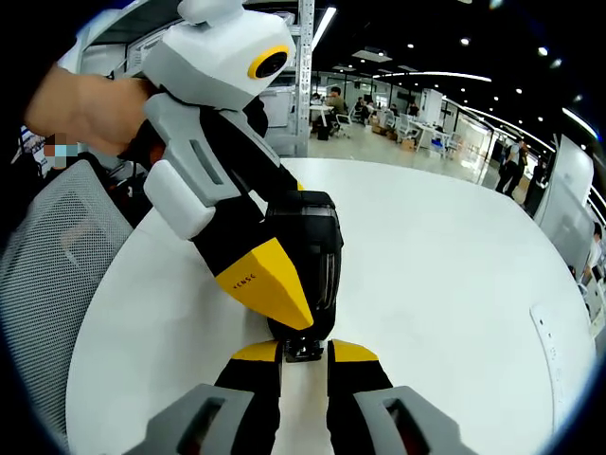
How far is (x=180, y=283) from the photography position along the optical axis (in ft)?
0.54

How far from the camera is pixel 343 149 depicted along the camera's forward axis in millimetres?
3076

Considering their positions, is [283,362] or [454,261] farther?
[454,261]

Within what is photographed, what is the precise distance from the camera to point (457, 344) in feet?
0.40

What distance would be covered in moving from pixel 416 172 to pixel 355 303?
0.44 metres

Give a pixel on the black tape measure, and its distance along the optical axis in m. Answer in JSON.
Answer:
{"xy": [305, 251], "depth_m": 0.103}

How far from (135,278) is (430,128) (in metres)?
4.82

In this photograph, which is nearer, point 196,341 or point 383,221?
point 196,341

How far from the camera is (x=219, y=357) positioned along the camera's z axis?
0.388 feet

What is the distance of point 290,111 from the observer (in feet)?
2.83

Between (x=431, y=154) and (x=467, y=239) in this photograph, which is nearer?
(x=467, y=239)

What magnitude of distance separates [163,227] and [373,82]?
616.6cm

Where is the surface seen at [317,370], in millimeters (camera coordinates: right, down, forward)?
(8, 88, 118)

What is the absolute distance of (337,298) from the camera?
16.3 centimetres

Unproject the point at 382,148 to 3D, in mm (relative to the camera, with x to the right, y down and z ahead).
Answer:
(1454, -1774, 3314)

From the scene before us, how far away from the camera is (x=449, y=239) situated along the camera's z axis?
0.23 meters

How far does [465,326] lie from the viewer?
13.5cm

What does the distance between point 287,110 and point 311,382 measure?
42.00 inches
